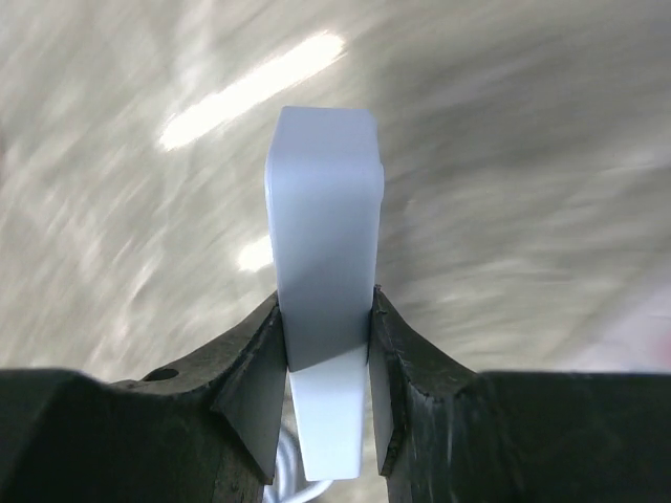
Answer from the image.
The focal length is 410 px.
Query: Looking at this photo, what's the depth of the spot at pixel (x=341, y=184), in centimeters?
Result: Somewhere near 9.7 centimeters.
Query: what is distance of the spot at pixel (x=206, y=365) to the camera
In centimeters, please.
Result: Maybe 8.1 centimeters.
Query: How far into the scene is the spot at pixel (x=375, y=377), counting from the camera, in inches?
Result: Estimated at 5.1 inches.
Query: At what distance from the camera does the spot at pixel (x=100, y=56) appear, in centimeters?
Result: It's roughly 18.7 centimeters from the lens.
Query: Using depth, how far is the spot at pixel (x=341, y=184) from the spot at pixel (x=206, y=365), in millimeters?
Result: Somewhere around 49 millimeters.
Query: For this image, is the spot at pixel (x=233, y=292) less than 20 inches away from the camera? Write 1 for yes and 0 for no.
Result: 1
